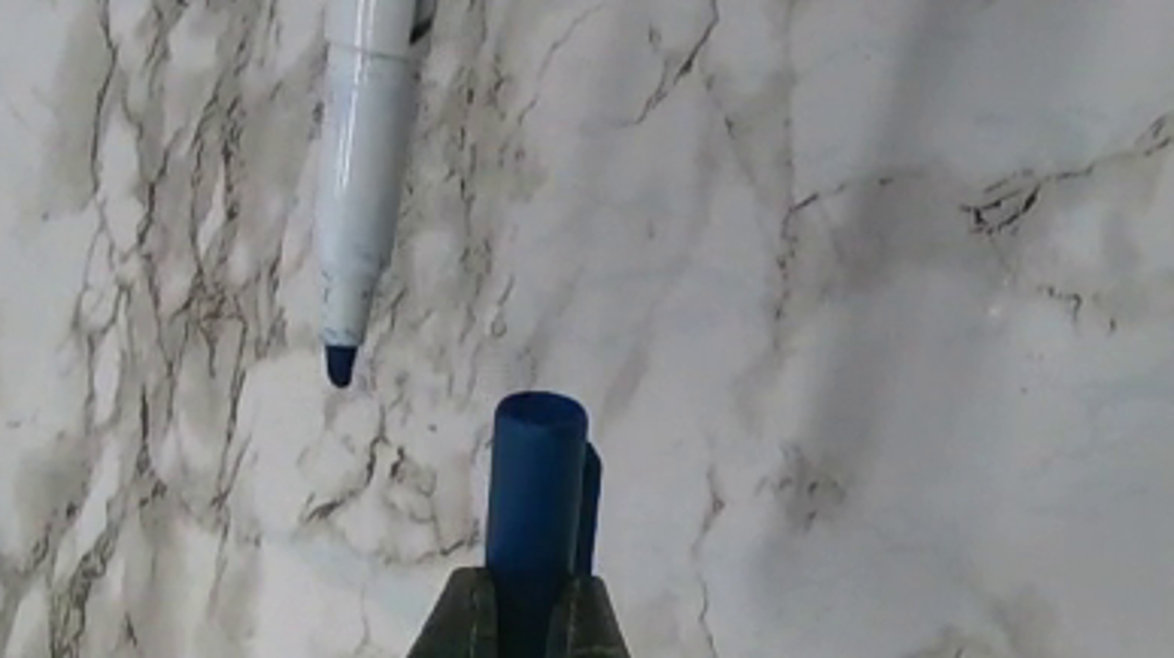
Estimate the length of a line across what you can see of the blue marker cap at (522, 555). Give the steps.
Actual size ≈ 1.0 cm
Edges: (485, 553), (573, 559)
Size in the image = √((573 - 485)² + (559 - 553)²) = 88 px
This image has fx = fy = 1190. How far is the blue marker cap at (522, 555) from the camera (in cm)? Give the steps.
Distance = focal length · actual size / size in the image = 1190 · 1.0 / 88 = 13.5 cm
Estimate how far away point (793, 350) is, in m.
0.224
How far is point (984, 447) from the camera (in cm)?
20.9
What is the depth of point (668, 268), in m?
0.236
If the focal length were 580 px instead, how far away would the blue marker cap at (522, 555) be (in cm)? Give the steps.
Distance = focal length · actual size / size in the image = 580 · 1.0 / 88 = 6.6 cm
